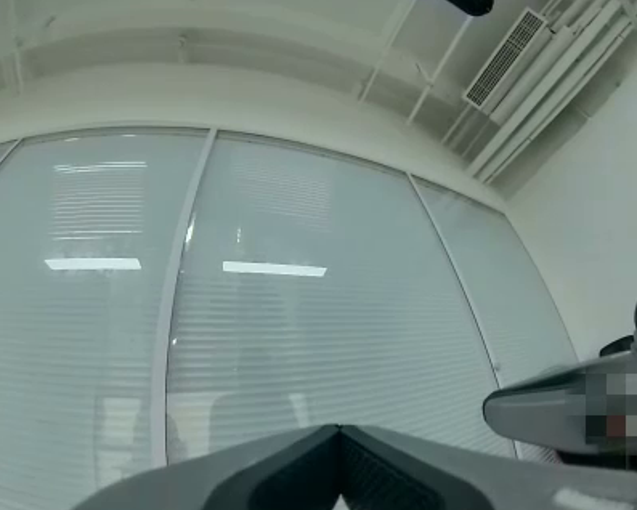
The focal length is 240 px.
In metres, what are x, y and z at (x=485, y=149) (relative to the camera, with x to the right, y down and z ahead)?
(1.335, -0.920, 1.720)

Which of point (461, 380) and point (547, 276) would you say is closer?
point (461, 380)

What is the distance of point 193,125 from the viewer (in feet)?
3.362

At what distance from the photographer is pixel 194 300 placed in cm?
56.5

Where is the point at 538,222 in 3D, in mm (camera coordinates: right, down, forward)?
(1757, -349, 1559)

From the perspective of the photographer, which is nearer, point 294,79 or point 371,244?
point 371,244

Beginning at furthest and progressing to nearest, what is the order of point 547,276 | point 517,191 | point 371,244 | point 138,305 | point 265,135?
point 517,191
point 547,276
point 265,135
point 371,244
point 138,305

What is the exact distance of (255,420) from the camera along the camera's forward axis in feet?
1.420

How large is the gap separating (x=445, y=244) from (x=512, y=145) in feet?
4.700

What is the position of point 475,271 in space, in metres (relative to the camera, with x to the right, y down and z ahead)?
(0.742, 0.057, 1.019)

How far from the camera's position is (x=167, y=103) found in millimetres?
1117

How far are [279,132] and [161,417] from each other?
1246 millimetres

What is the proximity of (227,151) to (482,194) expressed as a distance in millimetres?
1807

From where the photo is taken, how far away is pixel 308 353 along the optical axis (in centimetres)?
56.5

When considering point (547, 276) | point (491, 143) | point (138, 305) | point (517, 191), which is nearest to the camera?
point (138, 305)

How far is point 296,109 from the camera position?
144.2 cm

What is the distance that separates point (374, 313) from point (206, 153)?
88.4cm

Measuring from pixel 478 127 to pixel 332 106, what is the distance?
1.411m

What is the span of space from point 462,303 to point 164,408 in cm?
102.4

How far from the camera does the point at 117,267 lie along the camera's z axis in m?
0.550

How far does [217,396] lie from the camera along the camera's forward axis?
1.451ft

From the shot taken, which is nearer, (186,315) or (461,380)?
(186,315)

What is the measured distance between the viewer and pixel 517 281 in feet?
3.731
